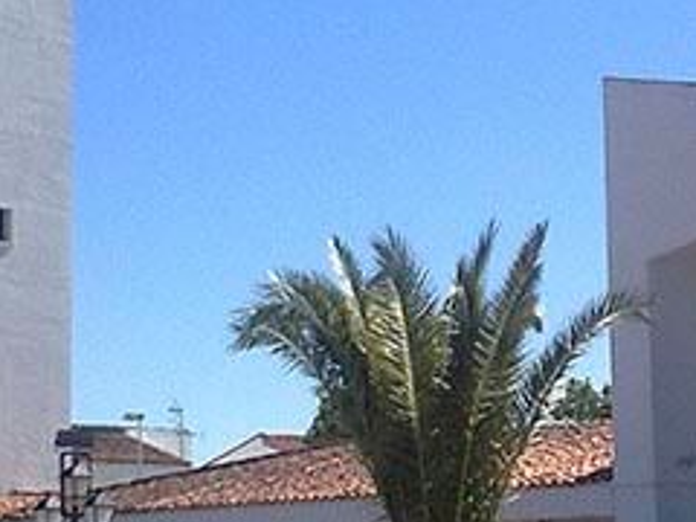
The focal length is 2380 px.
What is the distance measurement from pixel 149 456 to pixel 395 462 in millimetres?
42899

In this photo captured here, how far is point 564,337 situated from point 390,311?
4.51 feet

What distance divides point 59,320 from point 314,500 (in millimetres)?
8538

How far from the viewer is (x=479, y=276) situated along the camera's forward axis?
58.2 ft

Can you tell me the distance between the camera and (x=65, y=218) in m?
41.3

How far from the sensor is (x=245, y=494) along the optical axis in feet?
118

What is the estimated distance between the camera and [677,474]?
29821 millimetres

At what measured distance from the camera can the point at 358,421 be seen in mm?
17701

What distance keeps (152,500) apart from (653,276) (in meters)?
11.0

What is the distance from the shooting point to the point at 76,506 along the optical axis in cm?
3270

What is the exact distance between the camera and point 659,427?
2968 cm

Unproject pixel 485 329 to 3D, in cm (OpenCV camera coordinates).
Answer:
(102, 51, 1764)

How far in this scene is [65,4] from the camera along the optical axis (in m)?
41.6

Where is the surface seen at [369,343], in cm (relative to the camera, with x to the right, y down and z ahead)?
(16, 61, 1754)

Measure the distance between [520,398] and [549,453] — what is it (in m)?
16.4

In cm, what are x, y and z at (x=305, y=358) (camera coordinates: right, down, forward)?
(-31, 73, 1794)

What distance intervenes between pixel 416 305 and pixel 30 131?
78.7 ft

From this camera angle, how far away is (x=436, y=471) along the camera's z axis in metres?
17.5
